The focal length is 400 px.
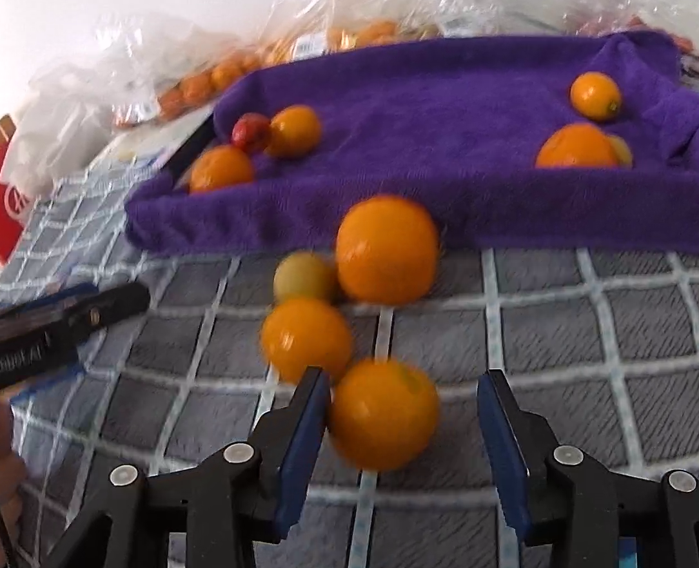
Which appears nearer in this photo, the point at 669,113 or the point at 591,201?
the point at 591,201

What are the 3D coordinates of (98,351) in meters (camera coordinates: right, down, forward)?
(-0.141, 0.037, 0.186)

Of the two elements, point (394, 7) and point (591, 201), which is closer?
point (591, 201)

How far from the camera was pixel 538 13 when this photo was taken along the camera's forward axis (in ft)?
0.87

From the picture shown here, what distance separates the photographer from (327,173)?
0.23 meters

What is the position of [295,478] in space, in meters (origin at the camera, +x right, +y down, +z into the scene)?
(-0.012, 0.041, 0.076)

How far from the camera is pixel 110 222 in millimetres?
283

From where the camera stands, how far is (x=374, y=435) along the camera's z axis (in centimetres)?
9.9

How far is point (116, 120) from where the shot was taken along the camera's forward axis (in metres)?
0.45

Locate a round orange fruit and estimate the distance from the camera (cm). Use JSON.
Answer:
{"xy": [385, 414], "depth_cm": 9.9}

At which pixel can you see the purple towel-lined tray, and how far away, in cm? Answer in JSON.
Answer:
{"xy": [462, 226], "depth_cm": 15.8}

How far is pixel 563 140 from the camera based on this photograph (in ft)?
0.48

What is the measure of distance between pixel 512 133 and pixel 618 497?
0.682 feet

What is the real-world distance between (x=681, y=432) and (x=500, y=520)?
6.7cm

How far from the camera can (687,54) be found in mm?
218

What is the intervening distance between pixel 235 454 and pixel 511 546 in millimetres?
76

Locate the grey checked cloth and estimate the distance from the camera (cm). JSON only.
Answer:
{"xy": [623, 316], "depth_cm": 12.2}

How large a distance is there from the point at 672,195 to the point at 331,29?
35.6cm

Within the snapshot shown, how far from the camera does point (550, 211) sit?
14.2 cm

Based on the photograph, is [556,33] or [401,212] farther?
[556,33]
